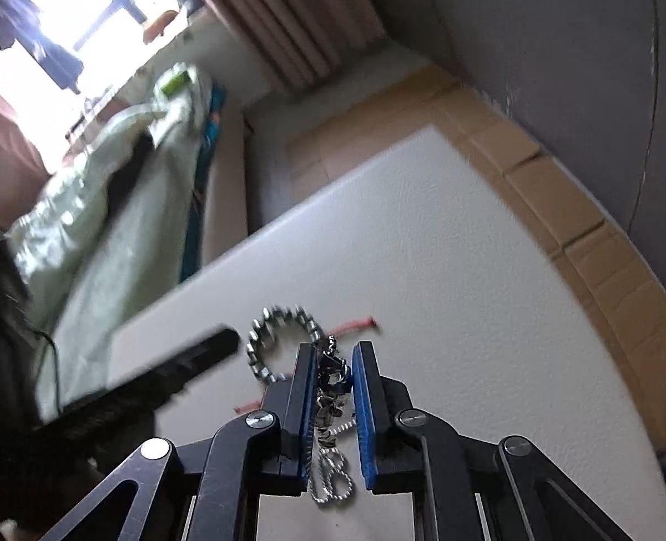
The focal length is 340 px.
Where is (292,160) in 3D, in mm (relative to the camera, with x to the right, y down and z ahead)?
(-150, -404, 1211)

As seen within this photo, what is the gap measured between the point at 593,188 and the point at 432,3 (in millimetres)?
678

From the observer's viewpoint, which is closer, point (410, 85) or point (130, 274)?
point (130, 274)

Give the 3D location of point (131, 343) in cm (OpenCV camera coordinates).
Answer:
(-23.1, 8.4, 33.7)

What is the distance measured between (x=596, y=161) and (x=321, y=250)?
59.9 cm

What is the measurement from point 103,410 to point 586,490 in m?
0.197

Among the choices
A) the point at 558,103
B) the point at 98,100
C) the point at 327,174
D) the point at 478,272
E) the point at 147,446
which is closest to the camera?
the point at 147,446

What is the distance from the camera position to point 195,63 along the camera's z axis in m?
1.297

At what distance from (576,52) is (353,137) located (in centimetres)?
80.5

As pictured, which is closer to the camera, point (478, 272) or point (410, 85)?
point (478, 272)

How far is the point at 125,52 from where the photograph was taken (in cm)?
171.3

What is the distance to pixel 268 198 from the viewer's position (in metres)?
1.160

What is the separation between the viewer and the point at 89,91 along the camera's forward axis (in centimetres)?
162.2

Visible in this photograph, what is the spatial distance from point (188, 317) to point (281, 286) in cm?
11.2

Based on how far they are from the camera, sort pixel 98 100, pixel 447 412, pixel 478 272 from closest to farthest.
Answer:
pixel 447 412 → pixel 478 272 → pixel 98 100

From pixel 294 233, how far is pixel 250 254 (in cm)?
4.9

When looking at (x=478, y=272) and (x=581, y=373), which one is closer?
(x=581, y=373)

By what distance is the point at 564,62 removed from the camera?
41.2 centimetres

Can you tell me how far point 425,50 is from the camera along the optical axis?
1076 millimetres

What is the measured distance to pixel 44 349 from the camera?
1.776 feet

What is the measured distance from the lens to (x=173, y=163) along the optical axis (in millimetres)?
723

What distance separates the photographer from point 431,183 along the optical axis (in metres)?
0.228

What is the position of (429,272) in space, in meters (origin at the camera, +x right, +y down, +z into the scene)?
(0.057, 0.001, 0.197)
